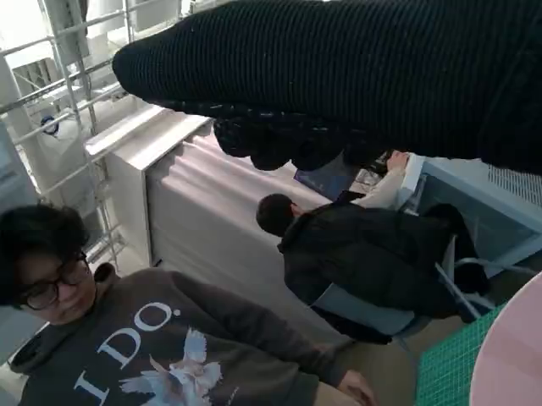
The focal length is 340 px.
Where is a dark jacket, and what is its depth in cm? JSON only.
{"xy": [377, 253], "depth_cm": 113.6}
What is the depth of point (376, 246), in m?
1.151
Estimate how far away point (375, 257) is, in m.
1.132
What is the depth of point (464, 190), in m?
1.439
